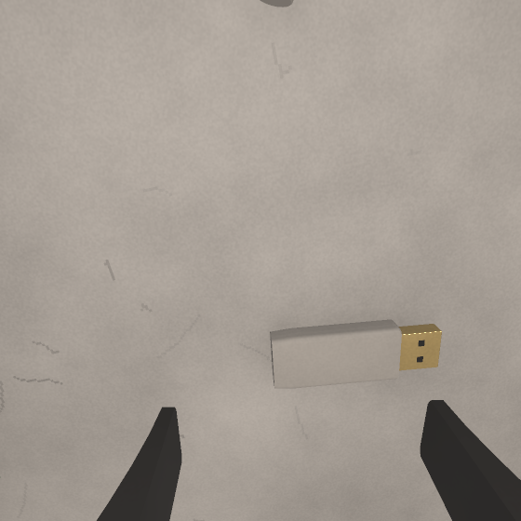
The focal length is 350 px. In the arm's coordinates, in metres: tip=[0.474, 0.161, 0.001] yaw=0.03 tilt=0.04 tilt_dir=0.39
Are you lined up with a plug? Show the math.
Plug: at (351, 353)
Where the gripper would land: (292, 387)
Gap right in the picture ≈ 0.016 m
Gap up in the picture ≈ 0.011 m
Picture right, in the arm's axes = (cos(yaw), sin(yaw)) = (cos(0.03), sin(0.03)) = (1.000, 0.030)
Picture up, in the arm's axes = (-sin(yaw), cos(yaw)) = (-0.030, 1.000)
Move = gap right × picture right + gap up × picture up = 0.016 × (1.000, 0.030) + 0.011 × (-0.030, 1.000) = (0.016, 0.011) m
Target = tip + move = (0.474, 0.161) + (0.016, 0.011) = (0.490, 0.172) m
Distance to move = √(0.016² + 0.011²) = 0.019 m
Lined up (within 0.02 m)? 0.019 < 0.02, so yes
